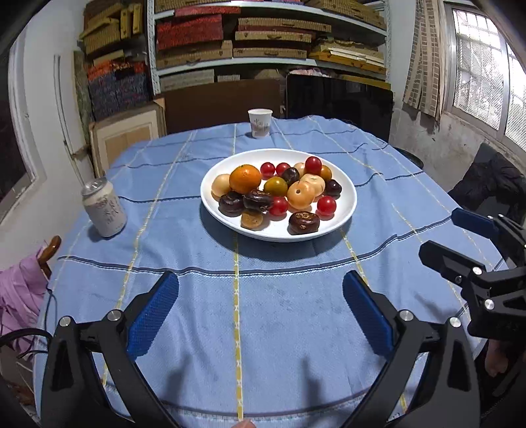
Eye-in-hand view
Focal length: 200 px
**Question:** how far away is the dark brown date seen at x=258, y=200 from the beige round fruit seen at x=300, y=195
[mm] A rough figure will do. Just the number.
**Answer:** 71

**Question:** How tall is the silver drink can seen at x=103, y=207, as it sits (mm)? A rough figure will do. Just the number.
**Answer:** 86

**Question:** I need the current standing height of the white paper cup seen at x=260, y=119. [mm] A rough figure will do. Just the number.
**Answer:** 79

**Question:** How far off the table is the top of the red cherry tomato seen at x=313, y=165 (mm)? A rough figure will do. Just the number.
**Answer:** 62

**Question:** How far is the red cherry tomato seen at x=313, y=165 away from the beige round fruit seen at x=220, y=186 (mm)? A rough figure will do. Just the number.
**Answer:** 156

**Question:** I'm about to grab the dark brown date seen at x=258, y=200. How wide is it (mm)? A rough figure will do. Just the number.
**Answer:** 39

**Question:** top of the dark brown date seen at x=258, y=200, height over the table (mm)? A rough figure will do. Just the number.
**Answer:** 53

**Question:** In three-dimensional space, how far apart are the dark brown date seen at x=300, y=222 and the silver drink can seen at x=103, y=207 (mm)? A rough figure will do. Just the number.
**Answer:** 297

